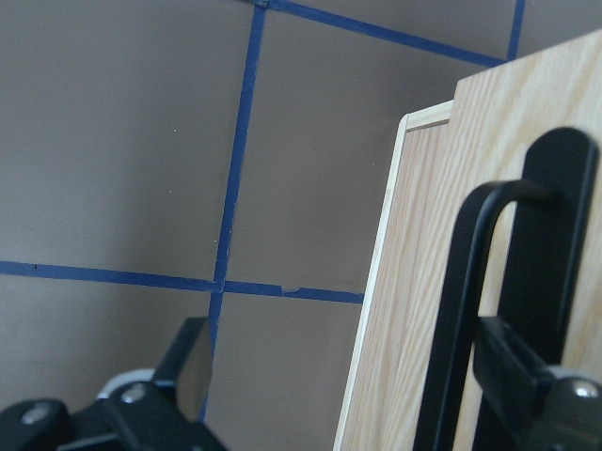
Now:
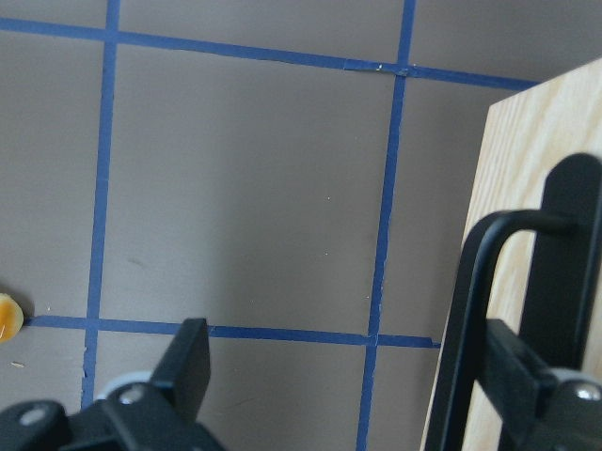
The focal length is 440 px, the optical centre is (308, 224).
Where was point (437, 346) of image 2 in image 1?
[287, 294]
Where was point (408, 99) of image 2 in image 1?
[268, 32]
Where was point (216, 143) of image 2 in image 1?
[44, 55]
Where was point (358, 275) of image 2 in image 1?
[206, 217]
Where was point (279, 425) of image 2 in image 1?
[111, 374]
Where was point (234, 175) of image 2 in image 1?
[65, 94]
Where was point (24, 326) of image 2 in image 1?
out of view
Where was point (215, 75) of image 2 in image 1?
out of view
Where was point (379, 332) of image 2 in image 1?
[226, 278]
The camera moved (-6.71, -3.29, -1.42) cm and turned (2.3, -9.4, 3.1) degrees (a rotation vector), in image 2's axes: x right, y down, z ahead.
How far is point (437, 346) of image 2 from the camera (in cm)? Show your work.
Same point in image 1: (287, 294)
Lens distortion: small
Corrected for the turn = (287, 294) rotated by (-2.3, 9.4, -3.1) degrees = (364, 312)
Disparity in x = 364 - 437 = -73 px
Pixels from centre = 364 - 308 = 56 px
Depth = (focal length * move right - pixels from centre * move ahead) / disparity = (440 * (-6.71) - 56 * (-1.42)) / (-73) = (-2952.4 - (-79.52)) / (-73) = -2872.88 / (-73) = 39.4 cm
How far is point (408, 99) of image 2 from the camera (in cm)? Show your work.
Same point in image 1: (268, 32)
Lens distortion: small
Corrected for the turn = (268, 32) rotated by (-2.3, 9.4, -3.1) degrees = (331, 54)
Disparity in x = 331 - 408 = -77 px
Pixels from centre = 331 - 308 = 23 px
Depth = (focal length * move right - pixels from centre * move ahead) / disparity = (440 * (-6.71) - 23 * (-1.42)) / (-77) = (-2952.4 - (-32.66)) / (-77) = -2919.74 / (-77) = 37.9 cm
